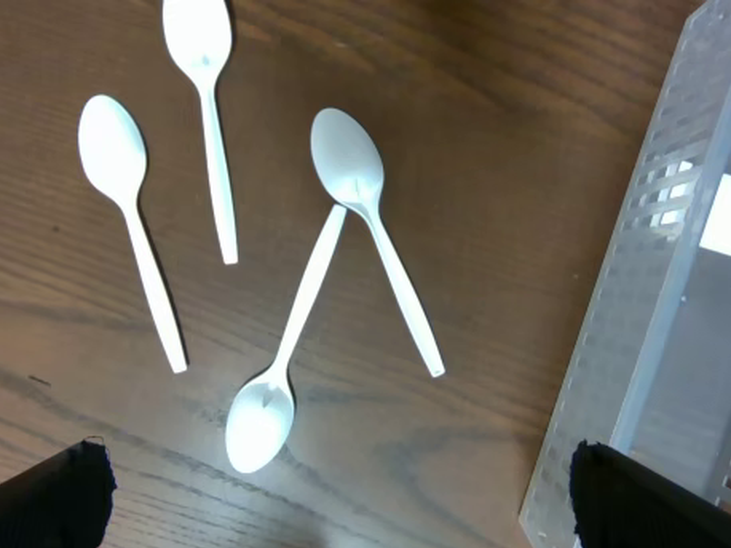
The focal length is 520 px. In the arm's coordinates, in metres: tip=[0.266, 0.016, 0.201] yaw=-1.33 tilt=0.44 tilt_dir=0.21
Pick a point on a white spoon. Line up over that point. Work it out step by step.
White spoon: at (114, 158)
Where the gripper would land: (326, 341)
Offset right in the image ~ -0.125 m
Offset up in the image ~ 0.105 m
Image right, in the arm's axes = (cos(yaw), sin(yaw)) = (cos(-1.33), sin(-1.33)) = (0.238, -0.971)
Image up, in the arm's axes = (-sin(yaw), cos(yaw)) = (0.971, 0.238)
Move = offset right * image right + offset up * image up = -0.125 * (0.238, -0.971) + 0.105 * (0.971, 0.238) = (0.072, 0.146) m
Goal = tip + move = (0.266, 0.016) + (0.072, 0.146) = (0.338, 0.162) m
Length of the move = sqrt(0.072**2 + 0.146**2) = 0.163 m
Lined up before moving (within 0.02 m)? 0.163 >= 0.02, so no
